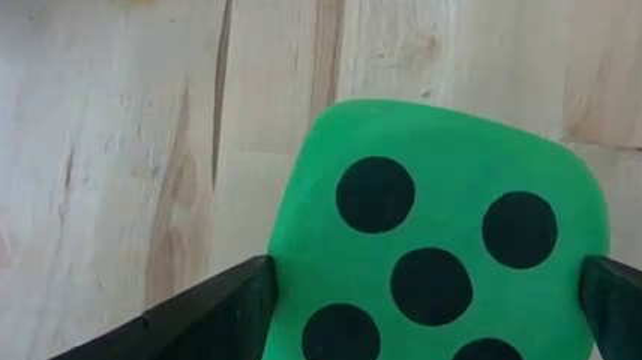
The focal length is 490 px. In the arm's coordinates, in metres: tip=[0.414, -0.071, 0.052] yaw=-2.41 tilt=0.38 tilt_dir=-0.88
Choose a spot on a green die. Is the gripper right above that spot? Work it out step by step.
Green die: pixel (440, 222)
Going straight down, the gripper lands at: (431, 273)
Offset right in the image ≈ 0.001 m
Offset up in the image ≈ 0.011 m
Image right, in the arm's axes = (cos(yaw), sin(yaw)) = (cos(-2.41), sin(-2.41)) = (-0.744, -0.668)
Image up, in the arm's axes = (-sin(yaw), cos(yaw)) = (0.668, -0.744)
Move = offset right × image right + offset up × image up = 0.001 × (-0.744, -0.668) + 0.011 × (0.668, -0.744) = (0.007, -0.009) m
New position = tip + move = (0.414, -0.071) + (0.007, -0.009) = (0.421, -0.080) m
Distance to move = √(0.007² + (-0.009)²) = 0.011 m
Lined up (within 0.02 m)? 0.011 < 0.02, so yes
